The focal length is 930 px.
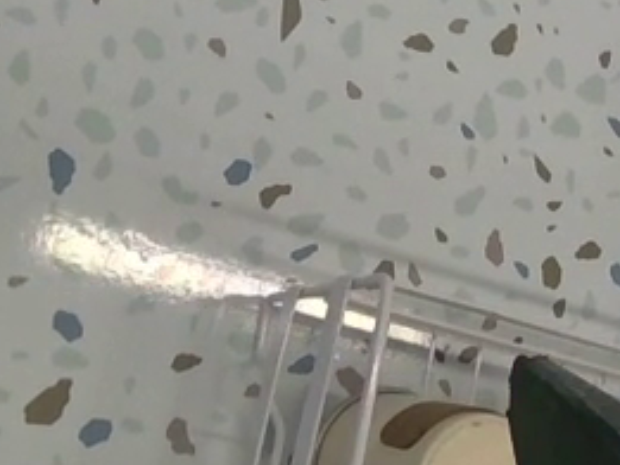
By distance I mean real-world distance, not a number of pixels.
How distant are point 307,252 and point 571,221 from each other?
0.171 meters

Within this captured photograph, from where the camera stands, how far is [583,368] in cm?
54.3

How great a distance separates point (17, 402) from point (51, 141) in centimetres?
12.2

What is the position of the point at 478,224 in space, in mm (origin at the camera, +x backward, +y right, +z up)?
(-525, 95, 5)

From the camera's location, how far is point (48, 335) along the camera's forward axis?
42.7cm

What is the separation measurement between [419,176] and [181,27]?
0.152 metres

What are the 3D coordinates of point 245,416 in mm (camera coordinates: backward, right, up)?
(-460, -32, -91)

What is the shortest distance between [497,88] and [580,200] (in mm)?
84

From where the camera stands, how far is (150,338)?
446mm

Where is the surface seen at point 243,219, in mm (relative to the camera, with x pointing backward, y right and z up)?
(-471, -34, 7)

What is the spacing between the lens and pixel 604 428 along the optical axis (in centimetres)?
11.0

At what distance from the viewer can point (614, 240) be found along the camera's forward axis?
1.844 feet

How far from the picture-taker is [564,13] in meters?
0.565

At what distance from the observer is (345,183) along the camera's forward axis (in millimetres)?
495

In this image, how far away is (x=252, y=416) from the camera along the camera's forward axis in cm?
46.2

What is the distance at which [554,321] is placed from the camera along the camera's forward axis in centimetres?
53.9
